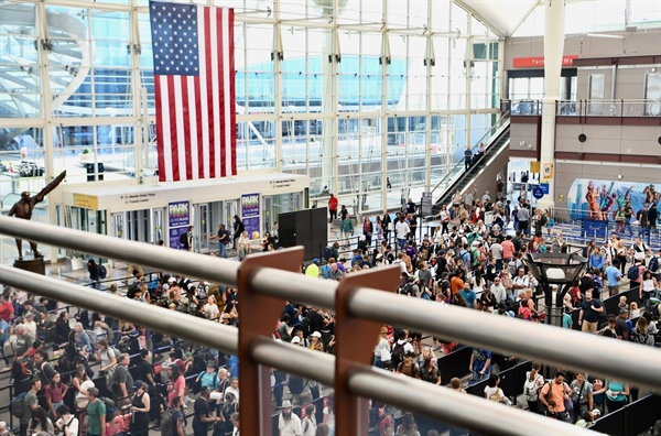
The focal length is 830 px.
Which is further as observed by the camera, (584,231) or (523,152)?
(523,152)

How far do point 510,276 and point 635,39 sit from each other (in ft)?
75.3

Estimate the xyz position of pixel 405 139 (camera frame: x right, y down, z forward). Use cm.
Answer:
(375, -392, 4134)

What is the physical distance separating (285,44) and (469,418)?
3468 cm

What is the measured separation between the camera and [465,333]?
1.18 m

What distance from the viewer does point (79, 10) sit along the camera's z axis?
28188 mm

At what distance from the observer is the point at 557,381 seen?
5.55 meters

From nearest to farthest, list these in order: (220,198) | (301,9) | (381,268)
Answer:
(381,268) < (220,198) < (301,9)

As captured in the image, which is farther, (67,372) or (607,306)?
(607,306)

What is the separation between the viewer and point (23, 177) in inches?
1070

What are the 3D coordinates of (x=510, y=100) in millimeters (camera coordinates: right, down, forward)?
(9828, -6402, 45375)

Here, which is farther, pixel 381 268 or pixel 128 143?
pixel 128 143

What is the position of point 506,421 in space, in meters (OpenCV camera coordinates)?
(0.25, 0.29, 1.18)

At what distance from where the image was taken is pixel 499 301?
1858 cm

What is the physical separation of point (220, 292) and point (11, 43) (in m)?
26.8

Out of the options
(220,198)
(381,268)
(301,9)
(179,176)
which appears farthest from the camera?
(301,9)

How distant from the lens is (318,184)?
37.6 m

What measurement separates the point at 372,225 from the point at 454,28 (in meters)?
14.0

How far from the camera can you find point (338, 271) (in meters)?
20.8

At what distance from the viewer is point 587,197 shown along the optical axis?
36406 millimetres

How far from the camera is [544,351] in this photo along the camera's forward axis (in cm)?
110

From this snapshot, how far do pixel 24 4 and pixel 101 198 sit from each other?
6.84 m

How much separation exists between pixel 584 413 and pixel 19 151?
75.5 feet
